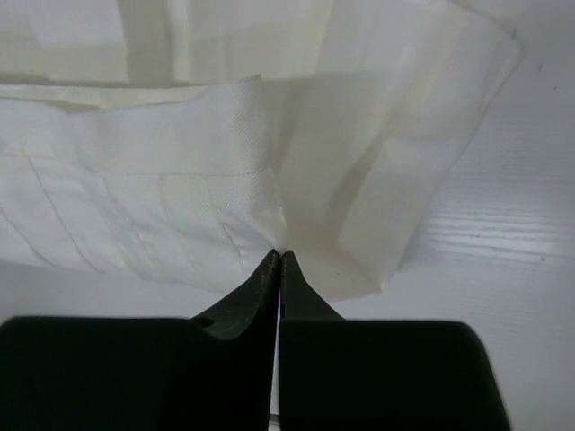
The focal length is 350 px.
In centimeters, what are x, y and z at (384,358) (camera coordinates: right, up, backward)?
(0.8, -1.3, -3.2)

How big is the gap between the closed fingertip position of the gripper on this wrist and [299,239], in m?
0.11

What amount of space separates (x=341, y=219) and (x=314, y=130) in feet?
0.22

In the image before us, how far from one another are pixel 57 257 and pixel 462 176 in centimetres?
32.2

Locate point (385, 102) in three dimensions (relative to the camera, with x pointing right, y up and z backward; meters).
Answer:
(0.056, 0.068, -0.217)

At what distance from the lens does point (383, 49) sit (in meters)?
0.21

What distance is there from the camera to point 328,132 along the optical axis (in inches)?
9.12

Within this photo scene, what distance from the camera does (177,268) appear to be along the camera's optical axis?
0.25 metres

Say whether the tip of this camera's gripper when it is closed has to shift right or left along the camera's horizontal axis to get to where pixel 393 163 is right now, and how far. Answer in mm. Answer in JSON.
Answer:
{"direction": "right", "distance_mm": 70}

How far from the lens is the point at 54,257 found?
29.6 centimetres

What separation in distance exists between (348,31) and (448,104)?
73 millimetres

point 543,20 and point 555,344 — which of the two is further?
point 555,344

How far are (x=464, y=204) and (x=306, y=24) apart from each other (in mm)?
151

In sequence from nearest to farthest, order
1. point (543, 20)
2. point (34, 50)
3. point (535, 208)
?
point (543, 20) < point (535, 208) < point (34, 50)

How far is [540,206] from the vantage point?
0.22 m

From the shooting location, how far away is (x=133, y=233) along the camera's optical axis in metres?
0.25

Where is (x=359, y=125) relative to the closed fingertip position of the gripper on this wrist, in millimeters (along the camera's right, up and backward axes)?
(47, 75, -76)

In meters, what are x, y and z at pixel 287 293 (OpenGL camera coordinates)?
(-0.002, -0.022, -0.097)

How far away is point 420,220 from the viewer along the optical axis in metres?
0.24

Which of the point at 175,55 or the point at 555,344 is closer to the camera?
the point at 175,55

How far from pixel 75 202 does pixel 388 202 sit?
0.23 m

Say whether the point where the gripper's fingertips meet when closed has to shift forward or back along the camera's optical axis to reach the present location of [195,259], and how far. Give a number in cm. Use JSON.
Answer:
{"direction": "forward", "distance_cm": 9.0}

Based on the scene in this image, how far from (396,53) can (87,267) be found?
28.7 centimetres

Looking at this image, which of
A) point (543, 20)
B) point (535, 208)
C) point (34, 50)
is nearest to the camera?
point (543, 20)

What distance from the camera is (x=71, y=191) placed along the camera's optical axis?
263mm

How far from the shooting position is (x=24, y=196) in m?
0.28

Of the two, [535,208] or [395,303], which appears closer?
[535,208]
